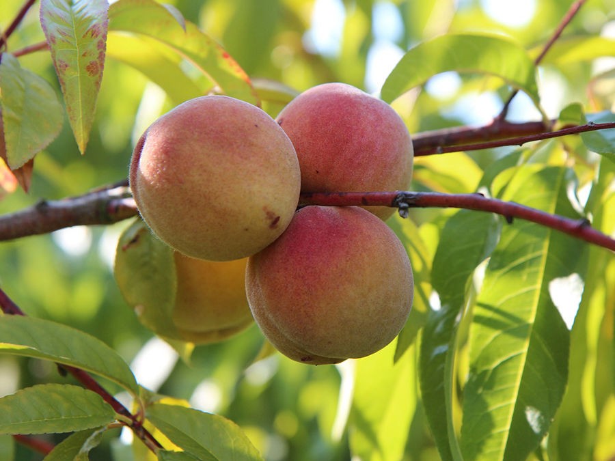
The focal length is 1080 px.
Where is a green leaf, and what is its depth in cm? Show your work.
Location: (463, 62)
Edges: (395, 66), (530, 59)
Apparent size = √((530 − 395)² + (66 − 59)²) = 135 px
Actual size ≈ 6.5 cm
Depth = focal length × actual size ÷ apparent size = 1080 × 6.5 ÷ 135 = 52.0 cm
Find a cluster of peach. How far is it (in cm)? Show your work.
Location: (262, 227)
Edges: (170, 112), (395, 333)
Apparent size = √((395 − 170)² + (333 − 112)²) = 315 px
Actual size ≈ 11.9 cm
Depth = focal length × actual size ÷ apparent size = 1080 × 11.9 ÷ 315 = 40.8 cm
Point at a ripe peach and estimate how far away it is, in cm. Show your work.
Location: (216, 179)
Edges: (134, 150), (295, 207)
Apparent size = √((295 − 134)² + (207 − 150)²) = 171 px
Actual size ≈ 6.3 cm
Depth = focal length × actual size ÷ apparent size = 1080 × 6.3 ÷ 171 = 39.8 cm
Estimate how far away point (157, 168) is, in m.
0.396
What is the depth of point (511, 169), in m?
0.530
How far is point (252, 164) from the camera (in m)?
0.397
